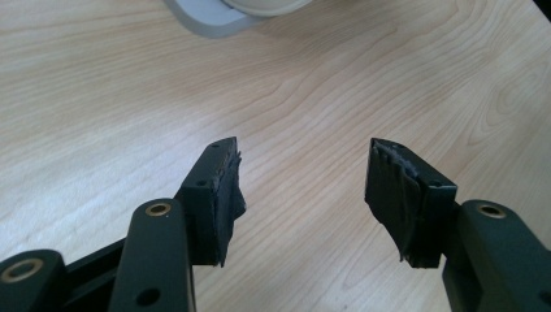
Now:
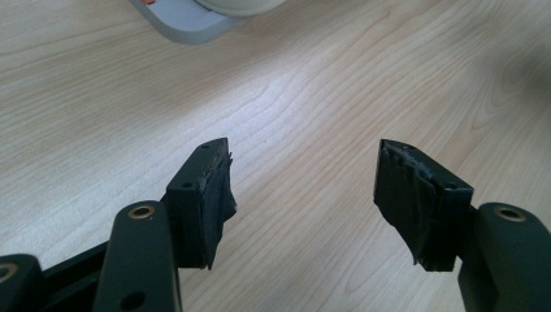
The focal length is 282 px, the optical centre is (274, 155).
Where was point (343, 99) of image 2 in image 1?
[350, 104]
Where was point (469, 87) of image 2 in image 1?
[467, 105]
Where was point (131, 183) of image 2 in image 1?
[145, 163]
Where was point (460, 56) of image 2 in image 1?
[460, 76]
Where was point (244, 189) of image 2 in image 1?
[252, 179]
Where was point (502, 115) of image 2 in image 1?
[496, 134]
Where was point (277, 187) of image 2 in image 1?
[284, 181]
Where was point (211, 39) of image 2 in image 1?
[229, 35]
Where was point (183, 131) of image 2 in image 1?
[198, 119]
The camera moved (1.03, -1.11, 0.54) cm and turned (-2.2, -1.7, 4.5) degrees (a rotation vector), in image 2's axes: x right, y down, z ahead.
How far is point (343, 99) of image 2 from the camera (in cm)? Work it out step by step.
Same point in image 1: (350, 104)
Lens distortion: small
Without the rotation = (350, 104) rotated by (2.2, 1.7, -4.5) degrees = (355, 86)
Disparity in y = 86 - 99 = -13 px
Pixels from centre = 86 - 155 = -69 px
Depth = (focal length × move down - pixels from centre × move ahead) / disparity = (282 × (-1.11) - (-69) × 0.54) / (-13) = (-313.02 - (-37.26)) / (-13) = -275.76 / (-13) = 21.2 cm
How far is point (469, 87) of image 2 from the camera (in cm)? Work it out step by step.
Same point in image 1: (467, 105)
Lens distortion: small
Without the rotation = (467, 105) rotated by (2.2, 1.7, -4.5) degrees = (476, 77)
Disparity in y = 77 - 87 = -10 px
Pixels from centre = 77 - 155 = -78 px
Depth = (focal length × move down - pixels from centre × move ahead) / disparity = (282 × (-1.11) - (-78) × 0.54) / (-10) = (-313.02 - (-42.12)) / (-10) = -270.9 / (-10) = 27.1 cm
